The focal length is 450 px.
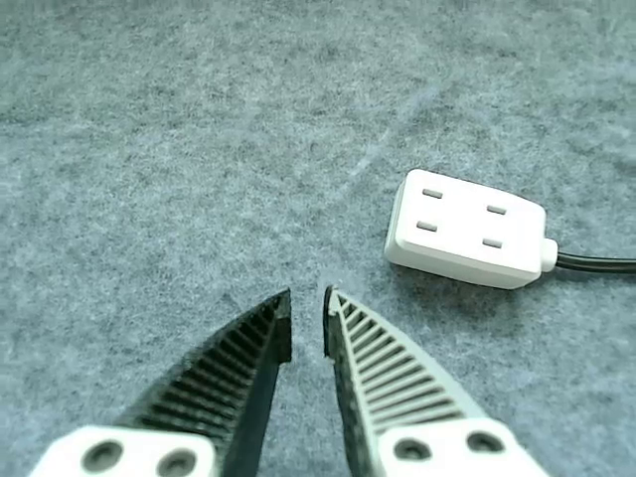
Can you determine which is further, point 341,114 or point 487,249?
point 341,114

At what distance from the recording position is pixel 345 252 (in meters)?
0.16

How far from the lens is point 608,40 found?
0.18m

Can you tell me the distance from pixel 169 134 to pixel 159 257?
0.05m

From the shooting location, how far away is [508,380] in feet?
0.48

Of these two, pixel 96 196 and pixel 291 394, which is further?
pixel 96 196

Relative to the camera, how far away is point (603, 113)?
0.564ft

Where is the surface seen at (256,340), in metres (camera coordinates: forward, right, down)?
(0.111, -0.015, 0.025)

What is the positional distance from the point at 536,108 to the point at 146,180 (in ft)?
0.50

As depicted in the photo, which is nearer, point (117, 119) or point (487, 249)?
point (487, 249)

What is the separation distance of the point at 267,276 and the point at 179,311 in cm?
3.2

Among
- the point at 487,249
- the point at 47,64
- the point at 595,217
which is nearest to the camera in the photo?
the point at 487,249

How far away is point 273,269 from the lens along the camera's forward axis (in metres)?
0.16

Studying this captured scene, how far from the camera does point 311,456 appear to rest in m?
0.14

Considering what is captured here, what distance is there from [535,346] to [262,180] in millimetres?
111

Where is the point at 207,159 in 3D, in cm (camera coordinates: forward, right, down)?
(17.2, -4.2, -3.1)

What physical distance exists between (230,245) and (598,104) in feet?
0.49

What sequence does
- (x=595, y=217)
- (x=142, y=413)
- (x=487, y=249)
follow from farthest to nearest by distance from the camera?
(x=595, y=217)
(x=487, y=249)
(x=142, y=413)

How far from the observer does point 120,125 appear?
7.01 inches

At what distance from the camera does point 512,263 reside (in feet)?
0.45

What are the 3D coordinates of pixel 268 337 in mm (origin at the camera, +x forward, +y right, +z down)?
(111, -12, 24)

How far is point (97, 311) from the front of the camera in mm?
156

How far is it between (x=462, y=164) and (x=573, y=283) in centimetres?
5.6
